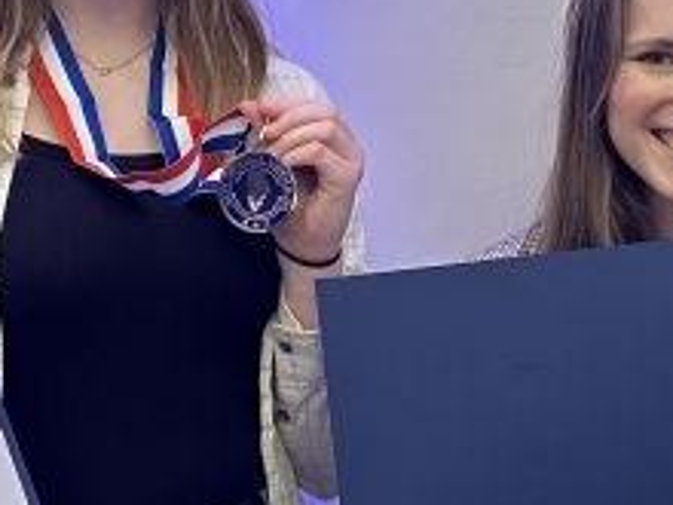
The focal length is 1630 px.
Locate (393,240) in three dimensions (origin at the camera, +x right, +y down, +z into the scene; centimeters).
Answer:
(7, -2, 209)

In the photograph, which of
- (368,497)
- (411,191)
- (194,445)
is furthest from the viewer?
(411,191)

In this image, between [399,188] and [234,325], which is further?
[399,188]

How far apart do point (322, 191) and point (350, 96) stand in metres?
0.67

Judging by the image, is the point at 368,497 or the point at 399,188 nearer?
the point at 368,497

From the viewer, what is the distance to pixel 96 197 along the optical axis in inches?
56.0

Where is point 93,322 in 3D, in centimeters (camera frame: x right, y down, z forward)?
(-21, 6, 141)

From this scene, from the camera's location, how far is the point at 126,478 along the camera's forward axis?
1416 mm

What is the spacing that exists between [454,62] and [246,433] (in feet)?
2.39

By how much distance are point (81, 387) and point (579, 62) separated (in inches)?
21.2

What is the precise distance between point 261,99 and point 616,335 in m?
0.42

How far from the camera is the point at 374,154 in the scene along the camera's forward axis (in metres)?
2.07

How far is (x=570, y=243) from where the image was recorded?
58.7 inches

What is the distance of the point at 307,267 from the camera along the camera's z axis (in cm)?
146

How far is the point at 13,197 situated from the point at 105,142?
0.10m

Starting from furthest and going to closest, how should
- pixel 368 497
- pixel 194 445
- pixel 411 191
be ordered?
pixel 411 191 → pixel 194 445 → pixel 368 497

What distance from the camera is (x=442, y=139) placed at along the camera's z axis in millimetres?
2066

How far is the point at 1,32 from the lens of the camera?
1.50m

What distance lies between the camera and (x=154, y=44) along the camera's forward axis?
5.15 ft

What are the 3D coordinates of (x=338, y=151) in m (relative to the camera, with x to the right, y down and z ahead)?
(0.00, -0.09, 1.41)

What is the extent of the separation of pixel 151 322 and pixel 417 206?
2.37ft

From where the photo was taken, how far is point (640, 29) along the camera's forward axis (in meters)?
1.43

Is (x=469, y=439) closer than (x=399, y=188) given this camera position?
Yes
